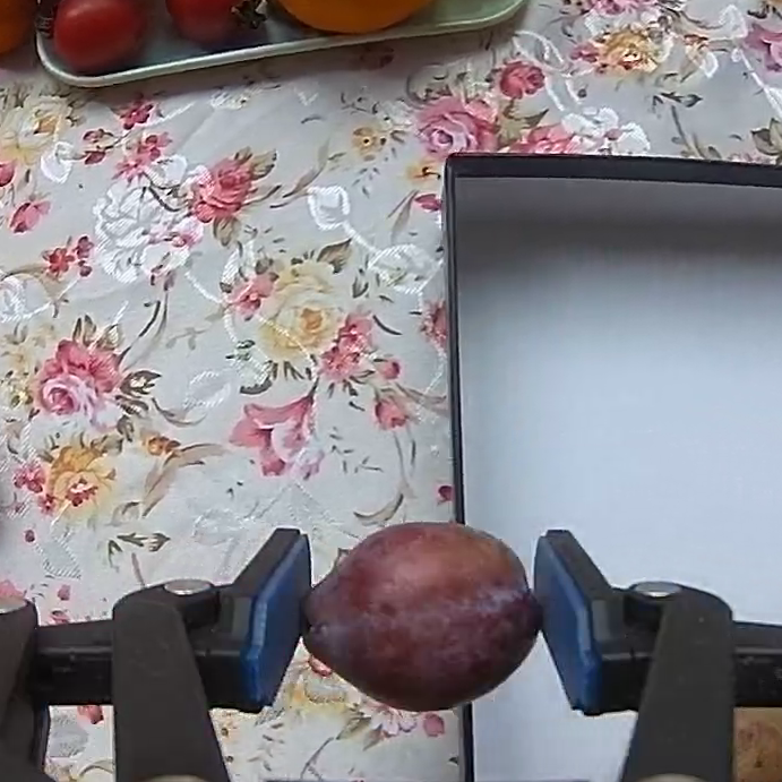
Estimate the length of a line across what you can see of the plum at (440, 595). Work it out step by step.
Real size ≈ 3.0 cm
Edges: (363, 693), (489, 535)
Size in pixels = sqrt((489 - 363)^2 + (693 - 535)^2) = 202 px
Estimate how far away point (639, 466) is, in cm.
25.2
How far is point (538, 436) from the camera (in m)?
0.253
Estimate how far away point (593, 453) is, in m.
0.252
